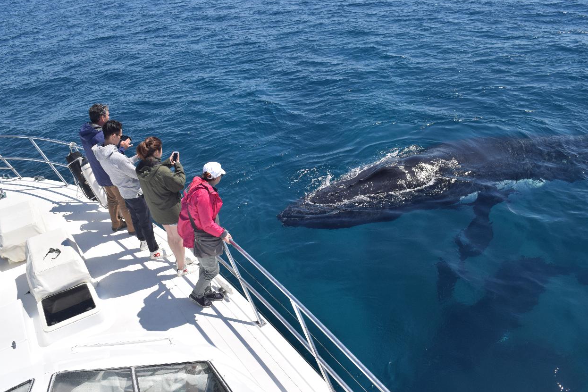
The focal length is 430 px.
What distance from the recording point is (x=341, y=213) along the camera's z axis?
11.5 m

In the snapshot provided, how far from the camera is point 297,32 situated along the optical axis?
2717 cm

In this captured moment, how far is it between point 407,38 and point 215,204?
21.3 meters

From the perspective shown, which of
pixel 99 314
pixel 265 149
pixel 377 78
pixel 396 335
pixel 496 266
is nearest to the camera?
pixel 99 314

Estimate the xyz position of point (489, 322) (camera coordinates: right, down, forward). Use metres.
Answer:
(3.86, 2.50, 8.57)

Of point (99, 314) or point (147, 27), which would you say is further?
point (147, 27)

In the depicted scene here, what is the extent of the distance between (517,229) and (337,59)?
14.3 metres

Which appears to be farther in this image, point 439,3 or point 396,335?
point 439,3

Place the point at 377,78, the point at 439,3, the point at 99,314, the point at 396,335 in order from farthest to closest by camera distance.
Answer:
the point at 439,3 > the point at 377,78 > the point at 396,335 > the point at 99,314

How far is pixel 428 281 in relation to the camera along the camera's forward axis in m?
9.66

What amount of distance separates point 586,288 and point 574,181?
494 cm

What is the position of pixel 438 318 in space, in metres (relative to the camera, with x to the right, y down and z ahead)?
(2.89, 2.45, 8.67)

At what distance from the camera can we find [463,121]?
16.3 meters

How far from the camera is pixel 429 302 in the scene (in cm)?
909

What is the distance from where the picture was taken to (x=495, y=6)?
90.6ft

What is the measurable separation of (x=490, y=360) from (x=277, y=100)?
555 inches

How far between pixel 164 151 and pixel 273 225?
21.9 feet

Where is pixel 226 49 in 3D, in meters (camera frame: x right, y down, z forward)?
(-4.00, -8.64, 25.59)

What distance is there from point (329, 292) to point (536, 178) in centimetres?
799

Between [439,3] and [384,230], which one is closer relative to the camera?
[384,230]

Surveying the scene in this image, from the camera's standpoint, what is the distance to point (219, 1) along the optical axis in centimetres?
3675

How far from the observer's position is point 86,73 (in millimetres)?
25109

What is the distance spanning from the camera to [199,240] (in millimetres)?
6536
